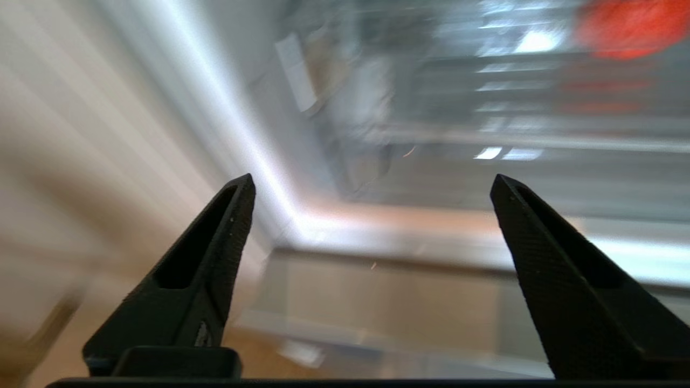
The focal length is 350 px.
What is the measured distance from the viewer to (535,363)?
0.735ft

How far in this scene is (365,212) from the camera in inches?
9.97

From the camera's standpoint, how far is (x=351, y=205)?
0.255 m

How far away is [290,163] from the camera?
0.760 feet
